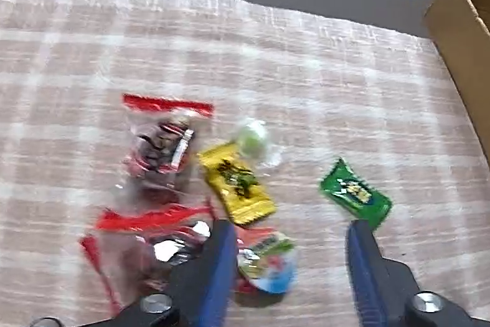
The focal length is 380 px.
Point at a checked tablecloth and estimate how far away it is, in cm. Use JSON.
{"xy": [49, 91], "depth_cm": 20.7}
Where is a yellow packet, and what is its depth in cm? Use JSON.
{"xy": [236, 182], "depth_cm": 20.8}
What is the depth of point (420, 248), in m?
0.229
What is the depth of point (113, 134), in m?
0.208
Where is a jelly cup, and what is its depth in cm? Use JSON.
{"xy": [268, 266], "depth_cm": 17.8}
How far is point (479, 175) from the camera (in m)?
0.277
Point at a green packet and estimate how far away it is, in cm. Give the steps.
Location: (354, 195)
Edge pixels: (327, 172), (386, 218)
Apparent size = √((386 - 327)² + (218 - 172)²) = 75 px
Actual size ≈ 4.7 cm
Distance = focal length · actual size / apparent size = 380 · 4.7 / 75 = 23.8 cm
